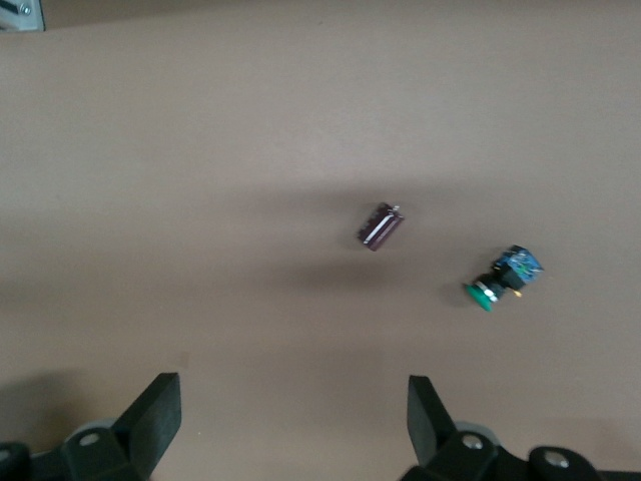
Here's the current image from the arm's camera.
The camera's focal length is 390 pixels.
Tell me how far into the scene the spot at pixel 43,93 sits, measured from the camera. Answer in a sentence. Answer: Seen from the camera, the spot at pixel 43,93 lies at a depth of 0.470 metres.
Tell me how far into the scene the spot at pixel 154,458 sits, measured from the camera. Answer in a sentence. Answer: Seen from the camera, the spot at pixel 154,458 lies at a depth of 0.127 metres.
Tell me how far into the scene the spot at pixel 532,144 sits, measured from the camera. Answer in a sentence. Answer: Seen from the camera, the spot at pixel 532,144 lies at a depth of 0.428 metres.
Tell me how far into the scene the spot at pixel 200,386 sits, measured from the camera. Answer in a sentence. Answer: Seen from the camera, the spot at pixel 200,386 lies at a depth of 0.527 metres.
Tell me how far into the scene the spot at pixel 371,279 sits, measured from the camera. Answer in a sentence. Answer: Seen from the camera, the spot at pixel 371,279 lies at a depth of 0.475 metres.
Tell me how far into the scene the spot at pixel 583,72 sits, measured from the camera. Answer in a sentence. Answer: Seen from the camera, the spot at pixel 583,72 lies at a depth of 0.409 metres.
How far apart are the spot at pixel 43,93 and the spot at pixel 154,458 in real space, point to point? Answer in a sentence. Answer: The spot at pixel 43,93 and the spot at pixel 154,458 sit about 0.513 metres from each other.
The spot at pixel 293,58 to the spot at pixel 371,279, how far? Answer in a sentence. Answer: Measured point to point, the spot at pixel 293,58 and the spot at pixel 371,279 are 0.271 metres apart.
